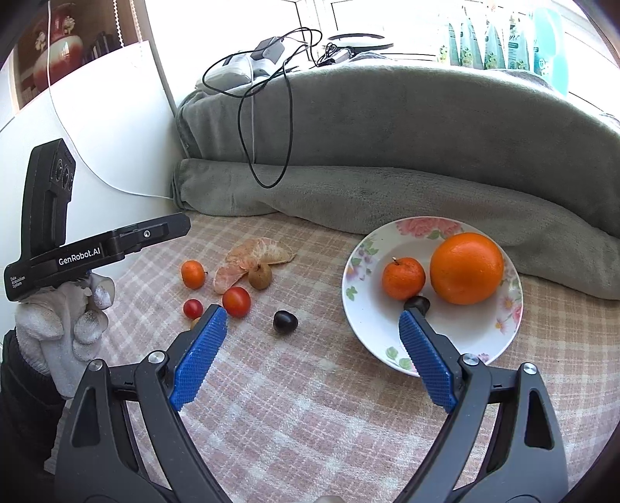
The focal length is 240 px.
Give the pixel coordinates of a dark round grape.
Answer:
(417, 302)

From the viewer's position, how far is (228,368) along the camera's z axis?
201mm

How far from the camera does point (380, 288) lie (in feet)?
0.728

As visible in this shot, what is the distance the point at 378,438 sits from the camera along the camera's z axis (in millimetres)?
133

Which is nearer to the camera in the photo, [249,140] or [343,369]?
[343,369]

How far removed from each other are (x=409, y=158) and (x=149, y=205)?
0.472m

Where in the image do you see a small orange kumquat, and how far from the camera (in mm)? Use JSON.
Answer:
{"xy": [193, 274], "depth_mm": 272}

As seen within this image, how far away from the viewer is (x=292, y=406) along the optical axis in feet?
0.548

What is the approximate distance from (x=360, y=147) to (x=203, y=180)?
0.961 feet

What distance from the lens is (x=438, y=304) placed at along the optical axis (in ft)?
0.658

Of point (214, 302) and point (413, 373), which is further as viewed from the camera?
point (214, 302)

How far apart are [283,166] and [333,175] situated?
0.291 ft

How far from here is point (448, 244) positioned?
0.184m

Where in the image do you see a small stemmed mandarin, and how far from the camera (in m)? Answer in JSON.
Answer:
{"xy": [403, 278], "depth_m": 0.195}

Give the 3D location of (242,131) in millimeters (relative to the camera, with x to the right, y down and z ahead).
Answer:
(-108, -178, 336)

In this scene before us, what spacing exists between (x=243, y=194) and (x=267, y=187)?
77 mm

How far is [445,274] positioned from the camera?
17.5cm

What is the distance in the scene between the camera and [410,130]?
0.225 m

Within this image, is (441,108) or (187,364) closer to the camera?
(187,364)

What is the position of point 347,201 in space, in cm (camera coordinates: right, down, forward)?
(4.2, -5.1, 27.8)

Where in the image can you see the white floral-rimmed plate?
(460, 345)
